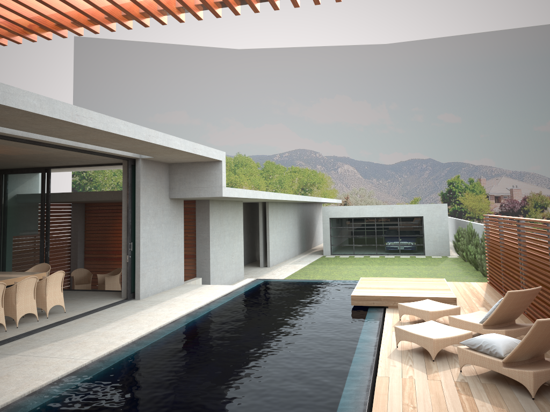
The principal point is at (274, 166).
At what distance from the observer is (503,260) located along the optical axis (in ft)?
33.4

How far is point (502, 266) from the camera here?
1043cm

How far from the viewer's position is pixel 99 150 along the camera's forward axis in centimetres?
964

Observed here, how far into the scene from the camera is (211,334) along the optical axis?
773cm

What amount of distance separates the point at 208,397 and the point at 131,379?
118 cm

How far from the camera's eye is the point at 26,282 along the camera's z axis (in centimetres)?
854

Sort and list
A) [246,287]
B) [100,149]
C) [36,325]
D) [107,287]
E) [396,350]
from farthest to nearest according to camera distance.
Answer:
[107,287]
[246,287]
[100,149]
[36,325]
[396,350]

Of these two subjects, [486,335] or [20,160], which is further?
[20,160]

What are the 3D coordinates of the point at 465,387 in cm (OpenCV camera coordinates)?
(210, 244, 524)

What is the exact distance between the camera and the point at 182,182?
1240 centimetres

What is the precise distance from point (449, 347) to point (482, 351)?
1260 millimetres

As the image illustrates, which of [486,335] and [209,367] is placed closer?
[486,335]

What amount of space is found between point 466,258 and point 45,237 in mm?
16725

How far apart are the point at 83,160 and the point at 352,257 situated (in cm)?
1732

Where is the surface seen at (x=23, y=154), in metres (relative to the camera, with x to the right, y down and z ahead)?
(-5.32, -0.24, 10.03)

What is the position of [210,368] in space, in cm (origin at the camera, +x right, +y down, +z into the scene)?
(-82, 258, 606)

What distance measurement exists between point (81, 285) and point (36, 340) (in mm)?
6974

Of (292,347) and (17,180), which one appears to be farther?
(17,180)

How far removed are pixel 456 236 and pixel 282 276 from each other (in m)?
10.7

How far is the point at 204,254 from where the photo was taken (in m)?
15.0

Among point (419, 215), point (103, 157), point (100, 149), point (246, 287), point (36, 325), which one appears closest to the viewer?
point (36, 325)

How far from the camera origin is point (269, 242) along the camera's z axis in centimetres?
2170

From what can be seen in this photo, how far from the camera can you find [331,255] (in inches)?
1058
